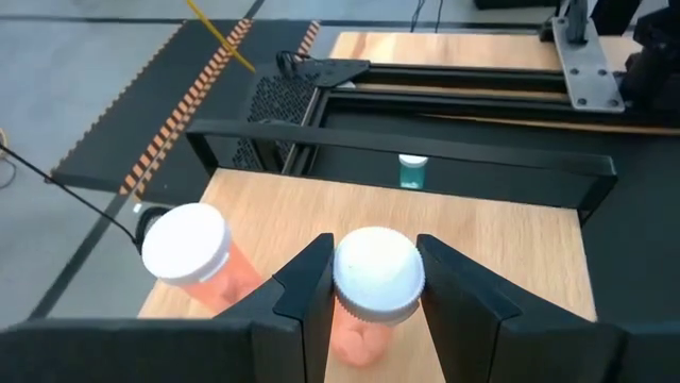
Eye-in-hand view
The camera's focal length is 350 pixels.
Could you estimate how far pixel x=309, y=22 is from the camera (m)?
2.21
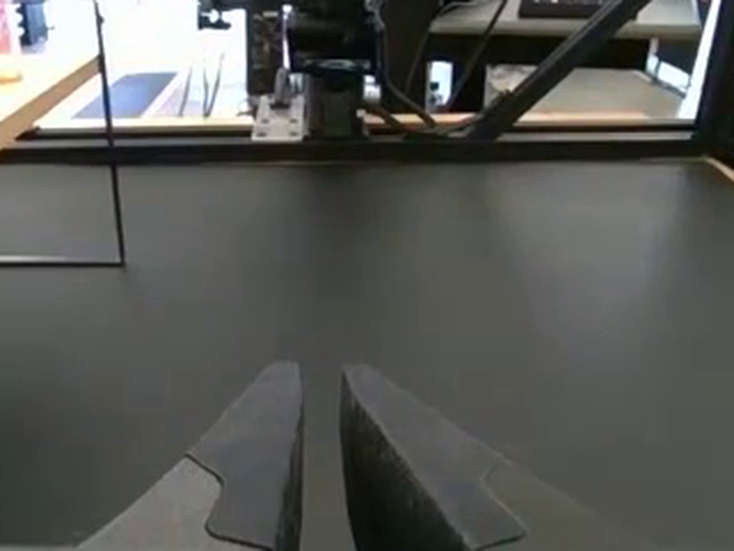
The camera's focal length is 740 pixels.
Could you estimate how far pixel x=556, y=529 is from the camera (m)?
0.06
